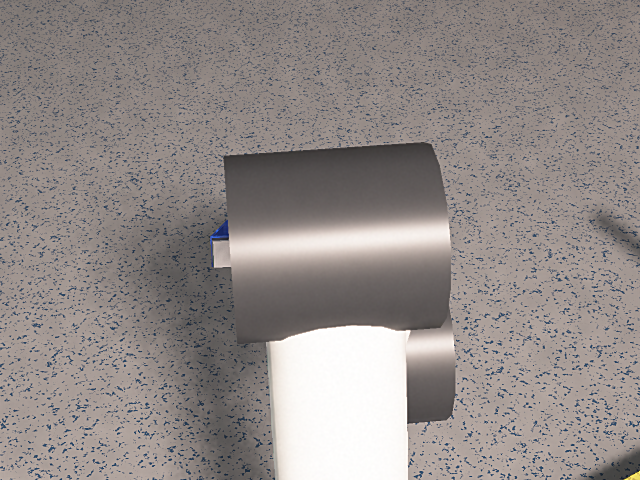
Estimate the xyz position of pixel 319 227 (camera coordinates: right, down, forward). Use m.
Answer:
(0.000, -0.004, 0.393)

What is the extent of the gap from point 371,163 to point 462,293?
648 mm

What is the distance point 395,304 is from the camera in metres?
0.41

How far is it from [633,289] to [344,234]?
2.322 ft

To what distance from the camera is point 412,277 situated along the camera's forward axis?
39.8 cm

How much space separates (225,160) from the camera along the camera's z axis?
41.1 centimetres

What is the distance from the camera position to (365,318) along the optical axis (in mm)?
408

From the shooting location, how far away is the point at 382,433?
0.43m

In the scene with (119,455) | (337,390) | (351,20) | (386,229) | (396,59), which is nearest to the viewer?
(386,229)

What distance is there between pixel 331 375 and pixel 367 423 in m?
0.03

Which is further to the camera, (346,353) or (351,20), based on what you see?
(351,20)

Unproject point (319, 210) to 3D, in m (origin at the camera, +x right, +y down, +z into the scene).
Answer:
(0.000, -0.010, 0.394)

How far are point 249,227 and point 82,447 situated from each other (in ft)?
1.77

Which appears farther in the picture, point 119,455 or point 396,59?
point 396,59

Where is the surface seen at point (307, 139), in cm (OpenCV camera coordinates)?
(-1.5, -11.7, 130.4)

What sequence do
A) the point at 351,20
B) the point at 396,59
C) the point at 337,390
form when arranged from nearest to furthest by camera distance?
the point at 337,390 < the point at 396,59 < the point at 351,20

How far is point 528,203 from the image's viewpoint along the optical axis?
117.3 cm

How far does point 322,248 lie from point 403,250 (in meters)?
0.03

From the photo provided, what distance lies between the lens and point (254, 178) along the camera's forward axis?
40.0 cm

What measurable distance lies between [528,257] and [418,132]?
28.0 cm

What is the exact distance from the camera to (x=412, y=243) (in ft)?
1.30

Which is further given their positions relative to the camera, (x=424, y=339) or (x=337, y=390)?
(x=424, y=339)

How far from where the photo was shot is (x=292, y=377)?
425 mm
